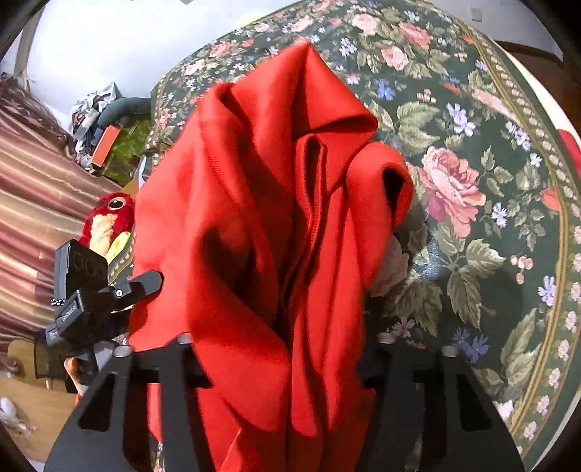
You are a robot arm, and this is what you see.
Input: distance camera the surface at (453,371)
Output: Around 4.9 centimetres
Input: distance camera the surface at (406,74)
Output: Around 18.0 centimetres
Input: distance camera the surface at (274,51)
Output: Around 29.2 centimetres
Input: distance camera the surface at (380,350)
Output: Around 7.2 centimetres
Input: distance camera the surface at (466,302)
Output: Around 8.8 centimetres
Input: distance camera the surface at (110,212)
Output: Around 51.2 centimetres
